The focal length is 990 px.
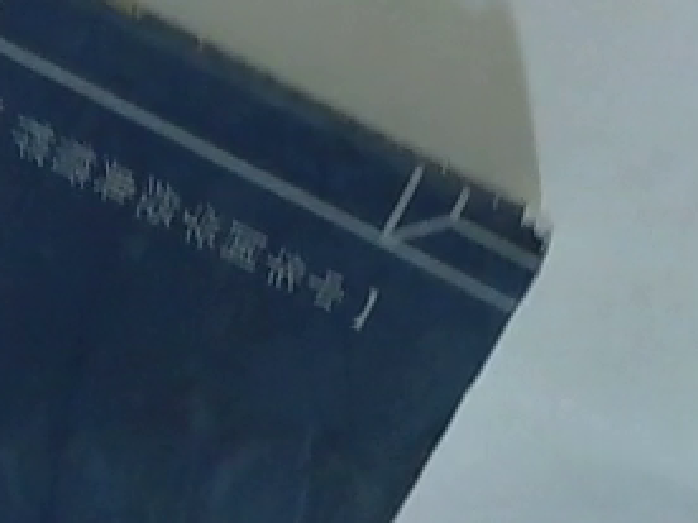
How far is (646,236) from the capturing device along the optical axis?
0.363 ft

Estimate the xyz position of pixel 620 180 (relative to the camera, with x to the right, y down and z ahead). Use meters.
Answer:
(0.030, -0.009, 0.109)

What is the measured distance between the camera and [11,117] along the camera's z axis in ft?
0.352

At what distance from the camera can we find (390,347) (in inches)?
4.36

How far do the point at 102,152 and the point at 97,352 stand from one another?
0.078 feet

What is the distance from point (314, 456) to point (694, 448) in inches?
1.78

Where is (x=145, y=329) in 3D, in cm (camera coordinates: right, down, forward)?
(-2.3, 0.8, 11.4)

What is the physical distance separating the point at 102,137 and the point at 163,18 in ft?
0.048

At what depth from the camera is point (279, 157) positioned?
10.6cm

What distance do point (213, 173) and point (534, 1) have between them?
3.9 cm

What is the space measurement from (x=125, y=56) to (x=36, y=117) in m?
0.012

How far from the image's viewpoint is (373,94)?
0.108 meters

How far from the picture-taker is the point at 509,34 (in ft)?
0.344

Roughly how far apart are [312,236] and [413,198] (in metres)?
0.012

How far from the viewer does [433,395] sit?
112 millimetres

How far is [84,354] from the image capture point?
116mm

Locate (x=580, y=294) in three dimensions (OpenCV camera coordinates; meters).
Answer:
(0.027, 0.004, 0.114)

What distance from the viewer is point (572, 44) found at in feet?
0.343
